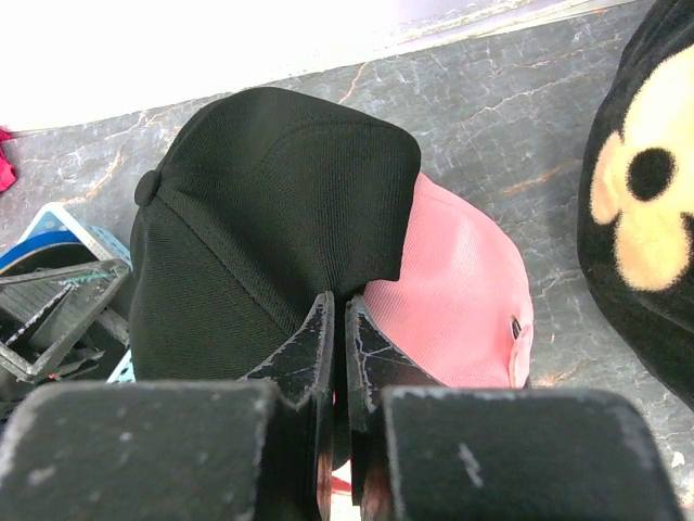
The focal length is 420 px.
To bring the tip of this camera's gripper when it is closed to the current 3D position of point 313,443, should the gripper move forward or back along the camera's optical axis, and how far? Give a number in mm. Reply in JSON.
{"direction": "back", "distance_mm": 99}

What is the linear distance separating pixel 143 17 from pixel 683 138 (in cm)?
45.5

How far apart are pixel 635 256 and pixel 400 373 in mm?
187

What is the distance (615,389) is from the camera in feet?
1.055

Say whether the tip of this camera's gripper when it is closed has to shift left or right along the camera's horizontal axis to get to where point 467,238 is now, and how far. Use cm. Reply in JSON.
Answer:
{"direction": "right", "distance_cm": 5.8}

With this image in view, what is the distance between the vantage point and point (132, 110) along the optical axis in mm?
559

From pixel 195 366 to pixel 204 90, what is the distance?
1.471 ft

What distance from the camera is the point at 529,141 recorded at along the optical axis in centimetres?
38.1

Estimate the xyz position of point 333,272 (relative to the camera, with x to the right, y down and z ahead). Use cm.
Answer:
(-0.5, 0.4, 15.2)

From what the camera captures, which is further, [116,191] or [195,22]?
[116,191]

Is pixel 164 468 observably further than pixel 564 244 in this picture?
No

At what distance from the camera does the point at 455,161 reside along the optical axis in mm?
400

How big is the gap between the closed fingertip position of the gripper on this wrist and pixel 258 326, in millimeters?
31

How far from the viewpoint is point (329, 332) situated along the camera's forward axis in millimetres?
107

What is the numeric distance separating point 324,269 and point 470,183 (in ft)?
0.913

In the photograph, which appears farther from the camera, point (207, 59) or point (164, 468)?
point (207, 59)

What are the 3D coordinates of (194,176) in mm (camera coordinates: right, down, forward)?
(-65, -37, 181)

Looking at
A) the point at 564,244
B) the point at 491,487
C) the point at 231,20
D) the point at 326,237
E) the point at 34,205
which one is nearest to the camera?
the point at 491,487

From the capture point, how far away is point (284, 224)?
0.165 meters

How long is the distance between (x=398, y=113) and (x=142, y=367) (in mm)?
352

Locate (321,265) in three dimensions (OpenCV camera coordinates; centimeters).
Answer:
(-0.9, 0.1, 15.4)

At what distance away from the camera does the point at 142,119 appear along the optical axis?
0.552 m

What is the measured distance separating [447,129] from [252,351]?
0.330 m

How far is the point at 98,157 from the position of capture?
56.6 centimetres

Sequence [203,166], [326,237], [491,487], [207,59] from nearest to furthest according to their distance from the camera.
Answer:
[491,487]
[326,237]
[203,166]
[207,59]

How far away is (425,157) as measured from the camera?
0.411m

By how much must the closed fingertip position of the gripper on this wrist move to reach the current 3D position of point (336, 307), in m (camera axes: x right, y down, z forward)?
(-0.001, -0.002, -0.016)
